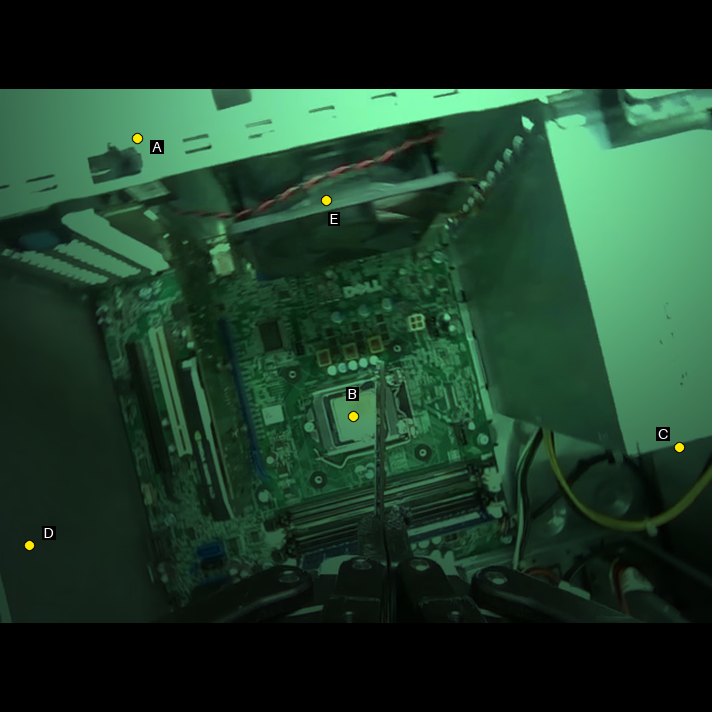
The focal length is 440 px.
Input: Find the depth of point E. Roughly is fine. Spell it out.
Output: sixteen centimetres
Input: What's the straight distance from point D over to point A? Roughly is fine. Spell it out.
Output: eighteen centimetres
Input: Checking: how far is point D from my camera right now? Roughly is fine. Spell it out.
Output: twenty centimetres
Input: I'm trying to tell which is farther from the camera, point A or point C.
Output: point C
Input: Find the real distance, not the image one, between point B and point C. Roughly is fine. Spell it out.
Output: twenty-one centimetres
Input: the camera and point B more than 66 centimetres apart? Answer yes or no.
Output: no
